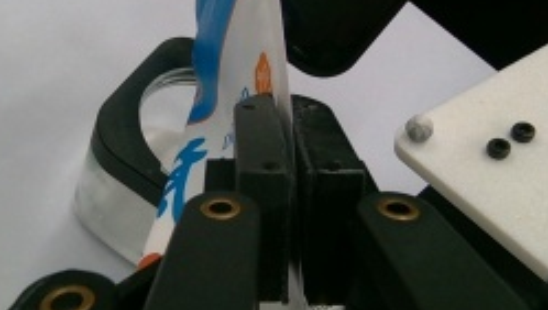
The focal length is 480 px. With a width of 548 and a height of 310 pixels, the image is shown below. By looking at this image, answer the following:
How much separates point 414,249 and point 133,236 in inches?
6.33

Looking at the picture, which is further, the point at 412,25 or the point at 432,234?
the point at 412,25

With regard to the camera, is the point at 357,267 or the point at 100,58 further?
the point at 100,58

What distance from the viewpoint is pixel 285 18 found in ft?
0.669

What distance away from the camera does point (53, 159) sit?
0.772 feet

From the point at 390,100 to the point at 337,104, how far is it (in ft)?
0.177

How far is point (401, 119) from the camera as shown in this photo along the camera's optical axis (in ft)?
1.226

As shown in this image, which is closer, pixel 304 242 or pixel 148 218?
pixel 304 242

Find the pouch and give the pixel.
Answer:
(227, 29)

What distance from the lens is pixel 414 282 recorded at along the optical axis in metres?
0.061

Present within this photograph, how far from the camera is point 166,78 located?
191 millimetres

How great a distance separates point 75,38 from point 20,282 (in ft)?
0.487

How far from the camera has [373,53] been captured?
1.316 feet

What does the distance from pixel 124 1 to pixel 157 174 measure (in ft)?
0.628

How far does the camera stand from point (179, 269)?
0.061 meters

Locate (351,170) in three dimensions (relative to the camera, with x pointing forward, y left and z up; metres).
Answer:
(0.081, -0.013, -0.002)

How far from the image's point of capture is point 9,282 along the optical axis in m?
0.200

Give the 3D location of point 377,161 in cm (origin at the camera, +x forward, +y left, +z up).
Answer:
(34.0, -7.1, -0.4)
